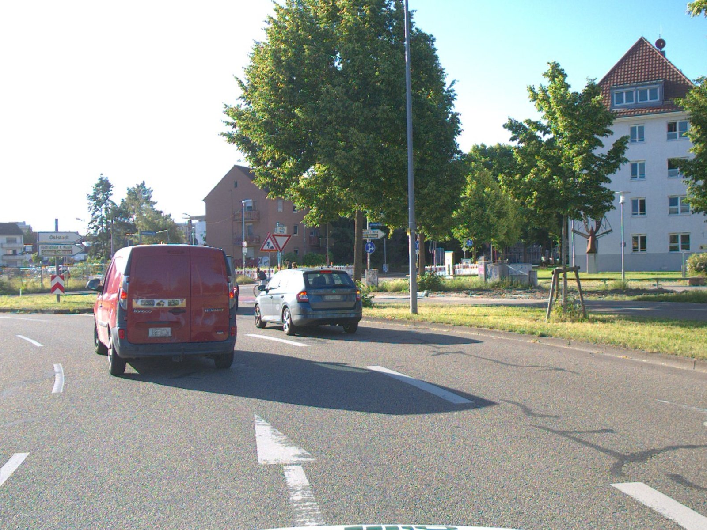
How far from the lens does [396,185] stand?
22302 mm

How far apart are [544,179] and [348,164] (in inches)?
244

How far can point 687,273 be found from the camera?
40398mm

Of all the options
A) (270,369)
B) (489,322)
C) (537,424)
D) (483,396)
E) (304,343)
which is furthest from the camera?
(489,322)

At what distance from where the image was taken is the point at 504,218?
240ft

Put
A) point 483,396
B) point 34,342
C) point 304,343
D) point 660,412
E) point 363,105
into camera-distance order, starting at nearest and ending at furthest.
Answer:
point 660,412
point 483,396
point 304,343
point 34,342
point 363,105

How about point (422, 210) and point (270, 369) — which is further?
point (422, 210)

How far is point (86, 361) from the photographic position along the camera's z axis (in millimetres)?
11558

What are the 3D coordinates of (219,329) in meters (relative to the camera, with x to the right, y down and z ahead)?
(-1.82, 0.84, 9.71)

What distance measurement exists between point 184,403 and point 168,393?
2.37 ft

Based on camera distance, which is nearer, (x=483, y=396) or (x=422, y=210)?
(x=483, y=396)

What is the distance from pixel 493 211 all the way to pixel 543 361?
205 ft

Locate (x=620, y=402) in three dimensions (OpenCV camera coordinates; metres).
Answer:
(2.90, 1.42, 7.70)

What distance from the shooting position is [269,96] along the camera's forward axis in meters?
22.5

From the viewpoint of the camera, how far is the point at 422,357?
37.3ft

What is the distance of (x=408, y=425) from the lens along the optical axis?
6711mm

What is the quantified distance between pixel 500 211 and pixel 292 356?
6384 cm

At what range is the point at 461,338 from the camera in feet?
46.7

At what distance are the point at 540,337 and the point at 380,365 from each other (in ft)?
15.7

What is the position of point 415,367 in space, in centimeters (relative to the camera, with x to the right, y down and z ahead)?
(90, 143, 1039)

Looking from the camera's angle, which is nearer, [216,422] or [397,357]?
[216,422]

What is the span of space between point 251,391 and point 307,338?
5.89m

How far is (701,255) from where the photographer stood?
44.3 m
